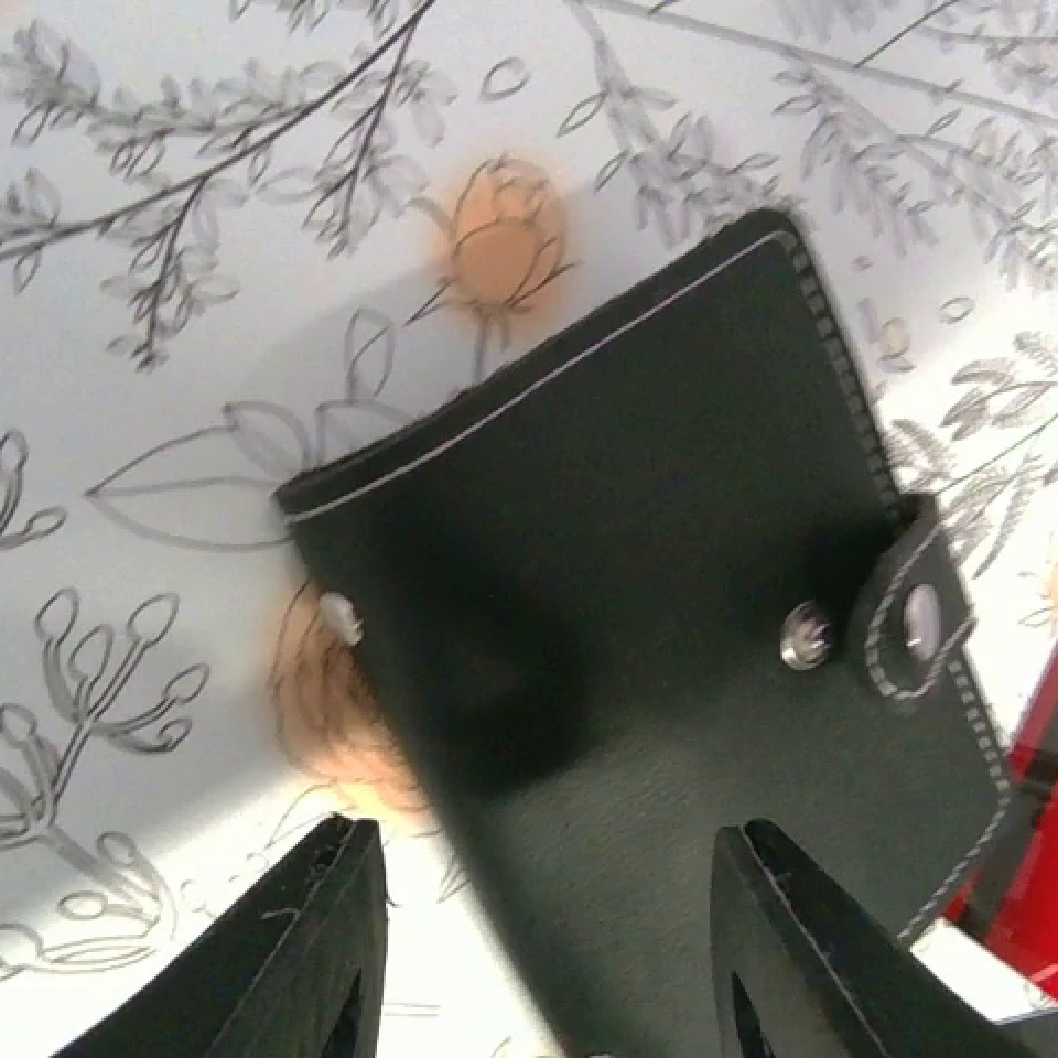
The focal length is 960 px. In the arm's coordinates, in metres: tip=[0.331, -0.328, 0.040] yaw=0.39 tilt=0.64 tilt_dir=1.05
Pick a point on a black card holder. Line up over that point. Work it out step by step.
Black card holder: at (574, 545)
Going straight down, the gripper lands at: (468, 810)
Error right in the image ≈ 0.013 m
Error up in the image ≈ 0.031 m
Image right, in the arm's axes = (cos(yaw), sin(yaw)) = (cos(0.39), sin(0.39)) = (0.925, 0.380)
Image up, in the arm's axes = (-sin(yaw), cos(yaw)) = (-0.380, 0.925)
Move = error right * image right + error up * image up = 0.013 * (0.925, 0.380) + 0.031 * (-0.380, 0.925) = (0.000, 0.034) m
New position = tip + move = (0.331, -0.328) + (0.000, 0.034) = (0.331, -0.294) m
Distance to move = sqrt(0.000^2 + 0.034^2) = 0.034 m
Lined up already (within 0.02 m)? 0.034 >= 0.02, so no
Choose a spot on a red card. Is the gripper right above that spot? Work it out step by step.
Red card: at (1034, 902)
Going straight down, the gripper lands at: (468, 810)
Error right in the image ≈ 0.129 m
Error up in the image ≈ -0.049 m
Image right, in the arm's axes = (cos(yaw), sin(yaw)) = (cos(0.39), sin(0.39)) = (0.925, 0.380)
Image up, in the arm's axes = (-sin(yaw), cos(yaw)) = (-0.380, 0.925)
Move = error right * image right + error up * image up = 0.129 * (0.925, 0.380) + (-0.049) * (-0.380, 0.925) = (0.138, 0.004) m
New position = tip + move = (0.331, -0.328) + (0.138, 0.004) = (0.469, -0.324) m
Distance to move = sqrt(0.138^2 + 0.004^2) = 0.138 m
Lined up (within 0.02 m)? 0.138 >= 0.02, so no
